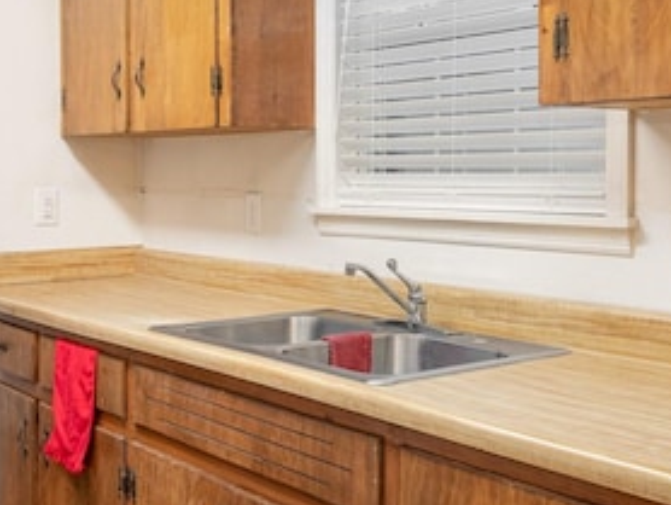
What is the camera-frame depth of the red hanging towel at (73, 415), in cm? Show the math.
Opposite edges: (79, 343), (66, 471)
True size across the view ~ 30.8 cm
Apparent size = sqrt((79 - 66)**2 + (471 - 343)**2) = 129 px
Focal length ~ 990 px
Distance = focal length * true size / apparent size = 990 * 30.8 / 129 = 236.4 cm
